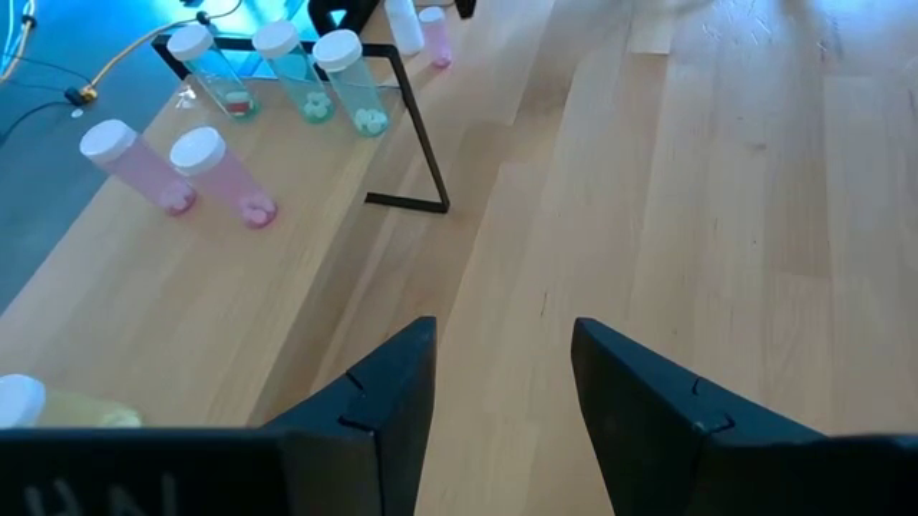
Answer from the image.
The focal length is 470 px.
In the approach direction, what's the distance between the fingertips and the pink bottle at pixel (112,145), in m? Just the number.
0.162

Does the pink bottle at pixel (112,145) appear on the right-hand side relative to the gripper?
no

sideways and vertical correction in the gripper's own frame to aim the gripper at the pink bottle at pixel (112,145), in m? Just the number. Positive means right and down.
-0.204, -0.030

